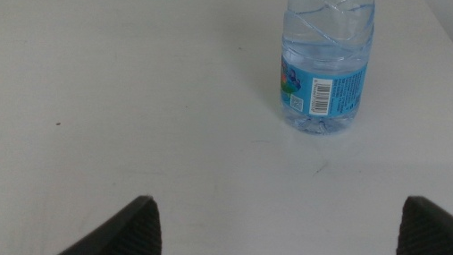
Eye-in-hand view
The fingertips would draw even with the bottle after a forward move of 15.8 cm.
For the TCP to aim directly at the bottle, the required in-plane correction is 3.5 cm right and 4.2 cm up.
